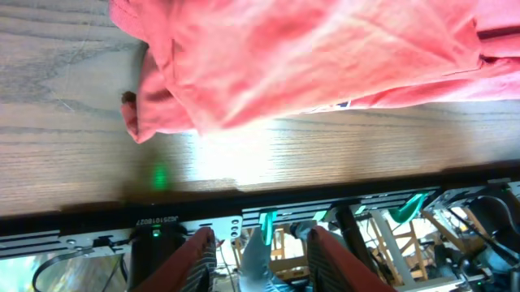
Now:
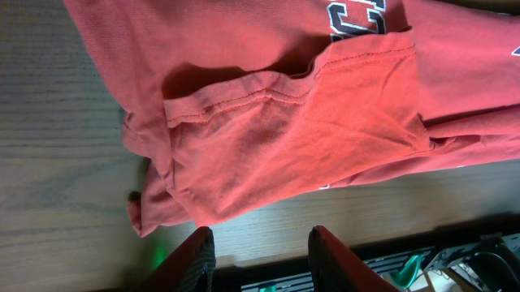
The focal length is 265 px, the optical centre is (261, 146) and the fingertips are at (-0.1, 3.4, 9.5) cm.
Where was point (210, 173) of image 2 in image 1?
[217, 69]
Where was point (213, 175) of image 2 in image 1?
[220, 73]
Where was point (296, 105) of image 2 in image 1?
out of view
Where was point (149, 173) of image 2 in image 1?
[146, 64]
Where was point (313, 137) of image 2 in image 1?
[342, 38]
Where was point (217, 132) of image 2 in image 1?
[228, 10]
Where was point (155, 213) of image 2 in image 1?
[153, 115]
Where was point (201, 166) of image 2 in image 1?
[208, 56]
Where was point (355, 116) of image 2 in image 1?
[398, 14]
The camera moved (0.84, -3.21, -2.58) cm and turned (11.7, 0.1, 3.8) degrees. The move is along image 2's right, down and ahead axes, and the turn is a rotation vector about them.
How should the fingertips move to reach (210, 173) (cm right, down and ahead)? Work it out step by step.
Same point in image 1: (217, 69)
Lens distortion: small
Corrected for the turn = (217, 69) rotated by (-11.7, -0.1, -3.8) degrees = (215, 128)
Disparity in y = 128 - 173 = -45 px
Pixels from centre = 128 - 146 = -18 px
Depth = (focal length × move down - pixels from centre × move ahead) / disparity = (265 × (-3.21) - (-18) × (-2.58)) / (-45) = (-850.65 - 46.44) / (-45) = -897.09 / (-45) = 19.9 cm
Right of the camera = (x - centre x) × depth / focal length = (210 - 261) × 19.9 / 265 = -3.8 cm
Down from the camera = (y - centre y) × depth / focal length = (173 - 146) × 19.9 / 265 = 2.0 cm
From the fingertips = (right, down, depth) - fingertips = (-3.8, 2.0, 19.9) - (-0.1, 3.4, 9.5) = (-3.7, -1.4, 10.4) cm
Is that point where the fingertips would close? no
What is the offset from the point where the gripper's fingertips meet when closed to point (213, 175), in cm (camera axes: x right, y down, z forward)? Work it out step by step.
Same point in image 1: (220, 73)
Lens distortion: small
Corrected for the turn = (220, 73) rotated by (-11.7, -0.1, -3.8) degrees = (218, 132)
Disparity in y = 132 - 175 = -43 px
Pixels from centre = 132 - 146 = -14 px
Depth = (focal length × move down - pixels from centre × move ahead) / disparity = (265 × (-3.21) - (-14) × (-2.58)) / (-43) = (-850.65 - 36.12) / (-43) = -886.77 / (-43) = 20.6 cm
Right of the camera = (x - centre x) × depth / focal length = (213 - 261) × 20.6 / 265 = -3.7 cm
Down from the camera = (y - centre y) × depth / focal length = (175 - 146) × 20.6 / 265 = 2.3 cm
From the fingertips = (right, down, depth) - fingertips = (-3.7, 2.3, 20.6) - (-0.1, 3.4, 9.5) = (-3.6, -1.1, 11.1) cm
Is that point where the fingertips would close? no
